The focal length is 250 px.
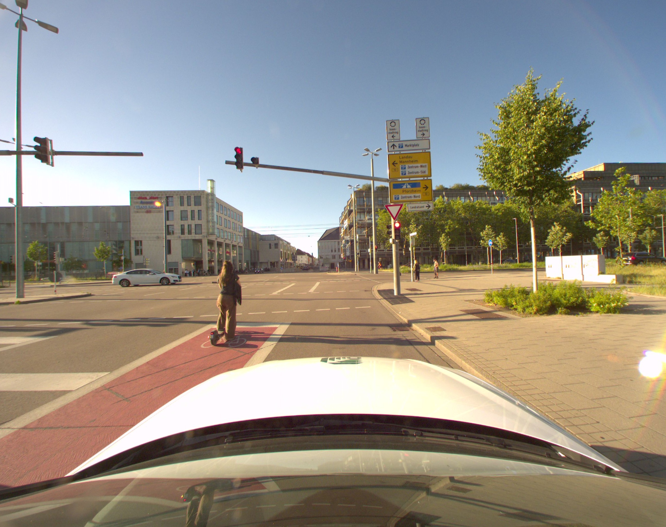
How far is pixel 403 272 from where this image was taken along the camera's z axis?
97.0 feet

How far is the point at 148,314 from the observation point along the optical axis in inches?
312

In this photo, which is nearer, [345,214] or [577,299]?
[577,299]

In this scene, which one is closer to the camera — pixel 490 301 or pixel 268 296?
pixel 490 301

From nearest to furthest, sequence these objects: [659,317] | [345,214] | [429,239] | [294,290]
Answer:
[659,317] → [294,290] → [429,239] → [345,214]

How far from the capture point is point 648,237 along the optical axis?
151 feet

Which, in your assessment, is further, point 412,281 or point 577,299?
point 412,281

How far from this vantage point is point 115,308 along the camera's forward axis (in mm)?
9091

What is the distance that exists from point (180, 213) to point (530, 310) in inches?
2812

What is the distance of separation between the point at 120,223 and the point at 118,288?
54.6 meters

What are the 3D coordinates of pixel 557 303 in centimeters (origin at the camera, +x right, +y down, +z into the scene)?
(563, 103, 636)

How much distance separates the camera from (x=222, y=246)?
71.8 meters

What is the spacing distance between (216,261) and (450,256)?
66.5 metres

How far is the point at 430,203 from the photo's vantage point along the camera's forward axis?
1103 centimetres

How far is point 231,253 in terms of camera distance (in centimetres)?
7746

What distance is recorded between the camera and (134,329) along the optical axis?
6.05m

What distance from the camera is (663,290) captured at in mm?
7702

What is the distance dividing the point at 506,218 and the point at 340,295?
66525 mm

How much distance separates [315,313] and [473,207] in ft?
189

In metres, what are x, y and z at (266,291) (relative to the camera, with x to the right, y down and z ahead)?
(-3.99, 1.63, 13.91)

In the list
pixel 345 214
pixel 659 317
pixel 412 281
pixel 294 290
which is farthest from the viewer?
pixel 345 214

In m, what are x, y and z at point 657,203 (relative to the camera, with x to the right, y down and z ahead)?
(78.74, -14.23, 61.40)

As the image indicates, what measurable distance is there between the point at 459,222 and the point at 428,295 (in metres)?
55.2
